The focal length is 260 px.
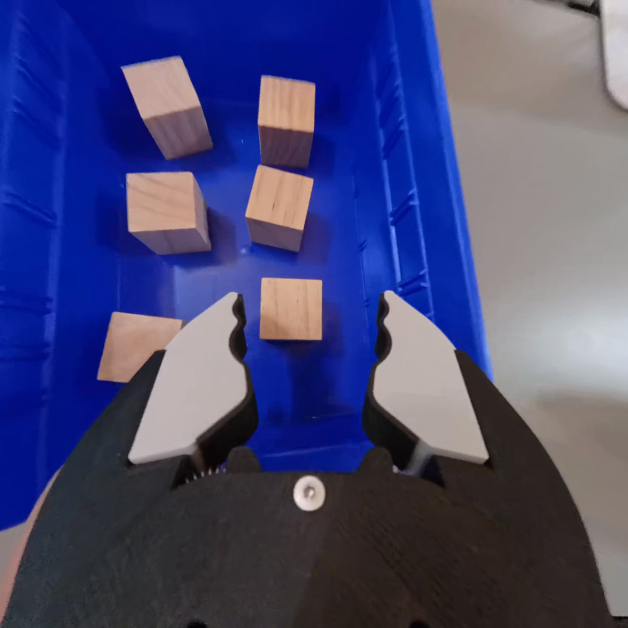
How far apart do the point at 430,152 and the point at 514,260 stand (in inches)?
6.47

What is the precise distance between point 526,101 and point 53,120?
39.4 cm

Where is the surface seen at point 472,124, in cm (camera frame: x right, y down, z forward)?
(15.3, -18.3, 25.4)

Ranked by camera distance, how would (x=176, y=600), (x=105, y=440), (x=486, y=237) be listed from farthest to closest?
(x=486, y=237) > (x=105, y=440) > (x=176, y=600)

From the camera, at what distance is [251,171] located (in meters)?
0.215

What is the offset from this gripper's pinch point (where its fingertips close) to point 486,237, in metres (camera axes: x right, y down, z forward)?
(0.157, -0.060, 0.094)

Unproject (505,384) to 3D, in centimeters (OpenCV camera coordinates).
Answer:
(16.1, 5.9, 22.1)

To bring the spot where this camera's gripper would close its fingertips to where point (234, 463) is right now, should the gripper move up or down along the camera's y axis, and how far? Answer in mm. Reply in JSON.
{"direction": "down", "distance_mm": 42}

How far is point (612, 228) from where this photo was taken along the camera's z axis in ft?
0.844

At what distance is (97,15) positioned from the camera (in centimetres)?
16.3

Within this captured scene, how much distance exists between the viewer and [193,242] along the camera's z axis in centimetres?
18.4

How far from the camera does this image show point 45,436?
131mm

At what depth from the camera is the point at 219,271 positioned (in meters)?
0.200

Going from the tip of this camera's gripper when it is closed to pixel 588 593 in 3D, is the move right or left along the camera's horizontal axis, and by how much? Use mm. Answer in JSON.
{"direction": "right", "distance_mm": 45}

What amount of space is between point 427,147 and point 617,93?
1.080 ft

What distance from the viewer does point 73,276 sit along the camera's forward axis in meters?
0.152

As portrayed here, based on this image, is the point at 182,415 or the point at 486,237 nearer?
the point at 182,415

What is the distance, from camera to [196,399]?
0.073 meters

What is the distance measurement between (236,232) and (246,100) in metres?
0.116

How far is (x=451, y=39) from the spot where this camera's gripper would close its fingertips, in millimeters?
325

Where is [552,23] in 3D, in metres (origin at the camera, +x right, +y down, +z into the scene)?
(0.259, -0.315, 0.286)

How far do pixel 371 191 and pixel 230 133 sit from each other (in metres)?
0.127

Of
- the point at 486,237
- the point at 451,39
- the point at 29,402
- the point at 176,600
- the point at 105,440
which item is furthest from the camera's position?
the point at 451,39

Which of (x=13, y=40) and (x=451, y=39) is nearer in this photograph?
(x=13, y=40)

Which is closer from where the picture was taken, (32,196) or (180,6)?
(32,196)

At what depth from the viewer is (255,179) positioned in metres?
0.174

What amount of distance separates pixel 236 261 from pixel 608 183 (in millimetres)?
372
